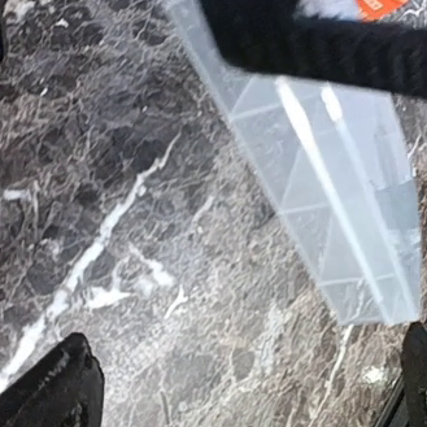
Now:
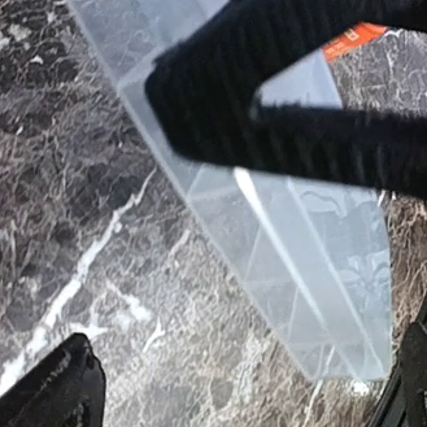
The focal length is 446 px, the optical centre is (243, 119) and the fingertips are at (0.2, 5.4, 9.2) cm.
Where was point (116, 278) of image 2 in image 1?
[139, 242]
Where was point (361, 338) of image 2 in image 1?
[395, 276]
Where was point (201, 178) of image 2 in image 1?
[245, 96]
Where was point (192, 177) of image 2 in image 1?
[236, 95]
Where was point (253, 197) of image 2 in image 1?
[295, 113]
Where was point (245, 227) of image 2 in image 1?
[286, 147]
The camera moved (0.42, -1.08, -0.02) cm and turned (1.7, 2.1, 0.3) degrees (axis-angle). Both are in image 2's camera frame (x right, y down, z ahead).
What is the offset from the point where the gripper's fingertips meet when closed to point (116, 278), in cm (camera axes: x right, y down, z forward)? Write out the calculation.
Same point in image 1: (139, 242)
Lens distortion: too large to triangulate
Estimated depth ≈ 18.3 cm
Right of the camera ≈ -5.6 cm
Down from the camera ≈ 7.0 cm
From the fingertips = (right, down, depth) - fingertips = (-5.6, 7.0, 18.3) - (0.2, 5.4, 9.2) = (-5.8, 1.6, 9.1) cm
If I closed now, would that point be between the fingertips? no
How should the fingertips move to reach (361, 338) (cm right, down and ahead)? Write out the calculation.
Same point in image 1: (395, 276)
Lens distortion: too large to triangulate
Estimated depth ≈ 9.4 cm
Right of the camera ≈ 2.8 cm
Down from the camera ≈ 5.1 cm
From the fingertips = (right, down, depth) - fingertips = (2.8, 5.1, 9.4) - (0.2, 5.4, 9.2) = (2.6, -0.3, 0.2) cm
If I closed now, would that point be between the fingertips? maybe
